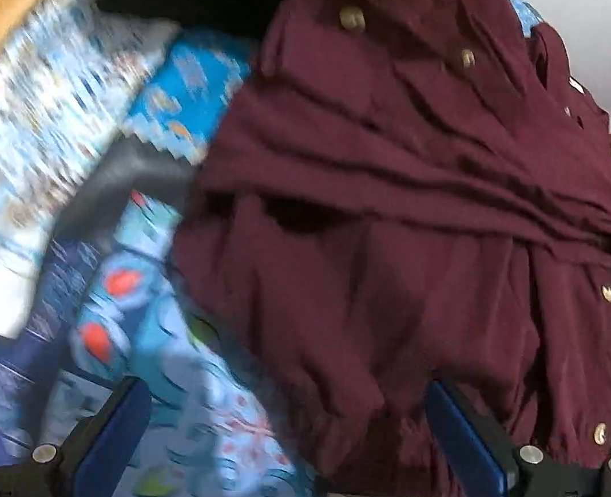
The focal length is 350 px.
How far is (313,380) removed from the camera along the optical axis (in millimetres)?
129

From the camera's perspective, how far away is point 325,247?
15.1 cm

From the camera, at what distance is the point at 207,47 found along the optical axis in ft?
0.707

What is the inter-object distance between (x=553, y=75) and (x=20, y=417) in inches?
19.73

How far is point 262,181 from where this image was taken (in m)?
0.144

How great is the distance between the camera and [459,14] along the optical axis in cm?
16.8

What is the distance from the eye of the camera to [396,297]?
5.46 inches

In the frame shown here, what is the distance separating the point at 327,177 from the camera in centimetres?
15.2

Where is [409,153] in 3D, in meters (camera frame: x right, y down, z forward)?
(0.056, -0.052, 0.181)

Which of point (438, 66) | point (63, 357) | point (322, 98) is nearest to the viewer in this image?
point (63, 357)

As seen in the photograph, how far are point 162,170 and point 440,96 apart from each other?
0.174m

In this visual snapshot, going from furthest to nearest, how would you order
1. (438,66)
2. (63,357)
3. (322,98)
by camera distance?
(438,66) > (322,98) > (63,357)

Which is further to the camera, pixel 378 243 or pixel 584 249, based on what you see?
pixel 584 249

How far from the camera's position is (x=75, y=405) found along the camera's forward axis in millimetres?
120

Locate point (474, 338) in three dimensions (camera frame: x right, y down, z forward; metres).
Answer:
(0.072, 0.036, 0.132)

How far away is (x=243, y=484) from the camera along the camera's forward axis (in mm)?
121

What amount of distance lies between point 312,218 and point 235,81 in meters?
0.129

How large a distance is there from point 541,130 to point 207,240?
0.281 metres

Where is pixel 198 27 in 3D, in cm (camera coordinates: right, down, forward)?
(-7.8, -17.1, 22.1)

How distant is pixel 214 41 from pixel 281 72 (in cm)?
11.3

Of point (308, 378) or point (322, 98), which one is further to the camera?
point (322, 98)

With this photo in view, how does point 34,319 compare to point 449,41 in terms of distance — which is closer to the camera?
point 34,319

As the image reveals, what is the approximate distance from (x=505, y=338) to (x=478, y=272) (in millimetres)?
34
